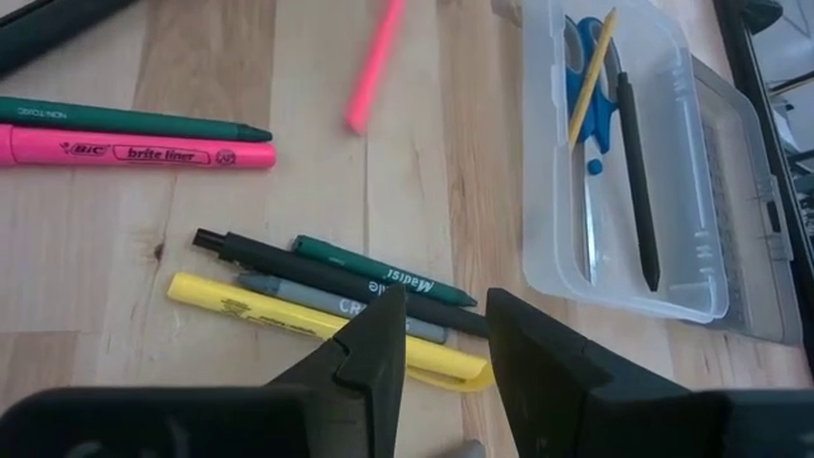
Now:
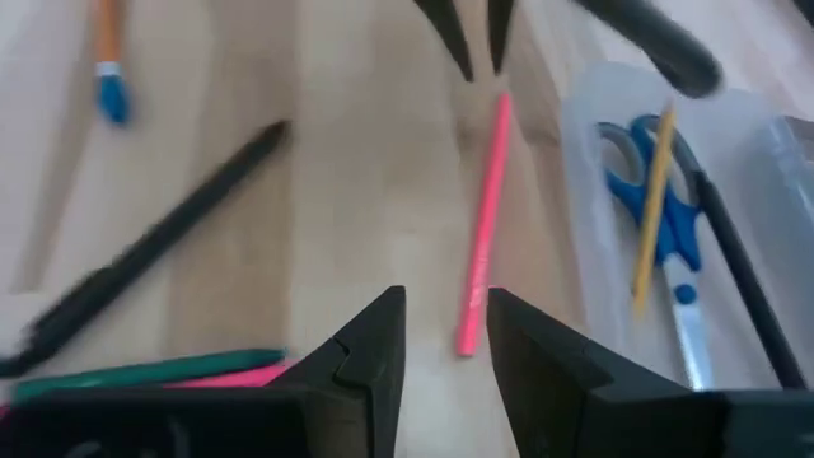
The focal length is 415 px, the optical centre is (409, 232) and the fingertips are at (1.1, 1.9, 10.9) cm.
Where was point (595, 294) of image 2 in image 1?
[538, 147]
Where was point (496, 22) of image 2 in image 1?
out of view
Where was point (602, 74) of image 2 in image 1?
out of view
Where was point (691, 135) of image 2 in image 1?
[619, 46]
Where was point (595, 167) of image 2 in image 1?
[557, 41]
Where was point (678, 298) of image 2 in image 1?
[589, 169]
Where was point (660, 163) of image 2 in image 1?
[598, 58]
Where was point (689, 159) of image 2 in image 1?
[616, 64]
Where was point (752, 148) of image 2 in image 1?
[659, 69]
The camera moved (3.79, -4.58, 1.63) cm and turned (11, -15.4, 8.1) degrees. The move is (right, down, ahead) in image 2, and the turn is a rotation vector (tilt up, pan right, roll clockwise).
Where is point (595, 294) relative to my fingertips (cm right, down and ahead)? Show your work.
Same point in image 1: (538, 147)
Lens distortion: small
Without the rotation = (538, 147) rotated by (-11, 15.4, -8.1) degrees = (660, 195)
Shift in y = 195 − 294 = -99 px
Pixels from centre = 195 − 232 = -37 px
Depth = (focal length × move down − pixels from centre × move ahead) ÷ shift = (415 × (-4.58) − (-37) × 1.63) ÷ (-99) = (-1900.7 − (-60.31)) ÷ (-99) = -1840.39 ÷ (-99) = 18.6 cm
Right of the camera = (x − centre x) × depth ÷ focal length = (595 − 409) × 18.6 ÷ 415 = 8.3 cm
Down from the camera = (y − centre y) × depth ÷ focal length = (294 − 232) × 18.6 ÷ 415 = 2.8 cm
Offset = (right, down, depth) − fingertips = (8.3, 2.8, 18.6) − (1.1, 1.9, 10.9) = (7.2, 0.9, 7.7) cm
Between the fingers? no
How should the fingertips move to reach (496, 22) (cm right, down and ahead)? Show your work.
Same point in image 1: out of view, so can't triangulate
Estimated depth ≈ 19.8 cm
Right of the camera = (x − centre x) × depth ÷ focal length = (496 − 409) × 19.8 ÷ 415 = 4.2 cm
Down from the camera = (y − centre y) × depth ÷ focal length = (22 − 232) × 19.8 ÷ 415 = -10.0 cm
Offset = (right, down, depth) − fingertips = (4.2, -10.0, 19.8) − (1.1, 1.9, 10.9) = (3.1, -11.9, 8.9) cm
Between the fingers? no
